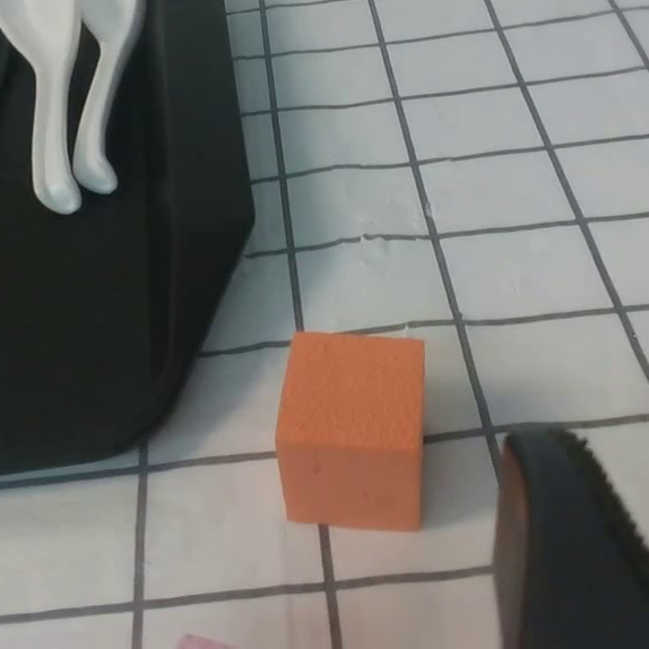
Query: How wide must the gripper open to fit around the orange cube? No need to be exact. Use a full sentence.
Result: Width-wise, the orange cube comes in at 3cm.
Query: From the camera, how far is the orange cube? No need to be exact. Use a full sentence.
Result: In camera coordinates, the orange cube has a depth of 22cm.
Query: How long do you think the orange cube is? No need to be exact. Use a full sentence.
Result: End to end, the orange cube spans about 5cm.
